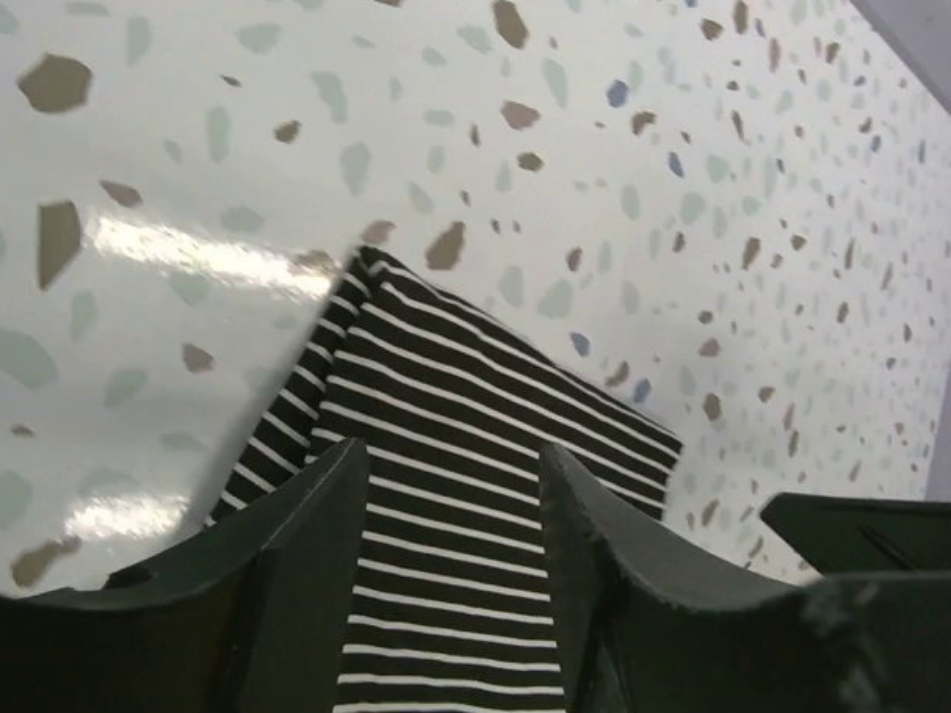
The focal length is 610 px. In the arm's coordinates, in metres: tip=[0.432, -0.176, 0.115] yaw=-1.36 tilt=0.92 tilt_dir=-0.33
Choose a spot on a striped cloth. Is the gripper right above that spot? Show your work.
Striped cloth: at (406, 370)
Spot straight below the gripper: (313, 397)
Offset right in the image ≈ 0.036 m
Offset up in the image ≈ 0.008 m
Image right, in the arm's axes = (cos(yaw), sin(yaw)) = (cos(-1.36), sin(-1.36)) = (0.209, -0.978)
Image up, in the arm's axes = (-sin(yaw), cos(yaw)) = (0.978, 0.209)
Move = offset right · image right + offset up · image up = 0.036 · (0.209, -0.978) + 0.008 · (0.978, 0.209) = (0.015, -0.034) m
Goal = tip + move = (0.432, -0.176) + (0.015, -0.034) = (0.447, -0.210) m
Length of the move = √(0.015² + (-0.034)²) = 0.037 m
Lined up (within 0.02 m)? 0.037 ≥ 0.02, so no
